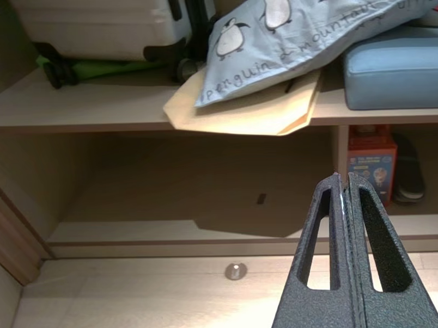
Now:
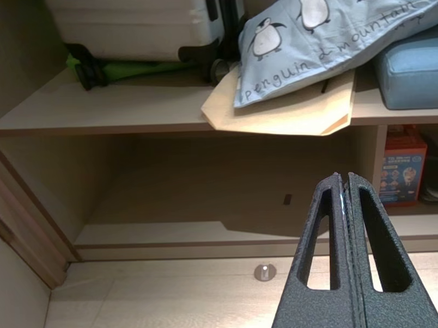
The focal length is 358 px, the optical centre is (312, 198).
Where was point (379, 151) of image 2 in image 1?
[342, 151]
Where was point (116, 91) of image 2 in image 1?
[85, 90]
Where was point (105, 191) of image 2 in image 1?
[82, 189]
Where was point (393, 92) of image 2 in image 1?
[353, 93]
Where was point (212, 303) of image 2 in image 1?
[181, 301]
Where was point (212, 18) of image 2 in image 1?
[175, 18]
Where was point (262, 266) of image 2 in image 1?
[233, 265]
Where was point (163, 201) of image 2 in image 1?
[139, 200]
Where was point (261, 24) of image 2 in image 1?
[226, 24]
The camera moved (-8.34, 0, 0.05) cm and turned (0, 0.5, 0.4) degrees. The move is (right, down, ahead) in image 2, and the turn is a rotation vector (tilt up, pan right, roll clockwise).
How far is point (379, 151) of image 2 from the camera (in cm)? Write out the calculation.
Same point in image 1: (342, 151)
Lens distortion: small
Without the rotation = (342, 151) rotated by (0, -0.5, -0.4) degrees = (339, 151)
Shift in x = 339 - 379 = -40 px
Pixels from centre = 339 - 312 = 27 px
Depth = (focal length * move right - pixels from centre * move ahead) / shift = (358 * (-8.34) - 27 * 0.05) / (-40) = (-2985.72 - 1.35) / (-40) = -2987.07 / (-40) = 74.7 cm
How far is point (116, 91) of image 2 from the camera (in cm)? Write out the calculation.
Same point in image 1: (85, 90)
Lens distortion: small
Without the rotation = (85, 90) rotated by (0, -0.5, -0.4) degrees = (80, 91)
Shift in x = 80 - 116 = -36 px
Pixels from centre = 80 - 312 = -232 px
Depth = (focal length * move right - pixels from centre * move ahead) / shift = (358 * (-8.34) - (-232) * 0.05) / (-36) = (-2985.72 - (-11.6)) / (-36) = -2974.12 / (-36) = 82.6 cm
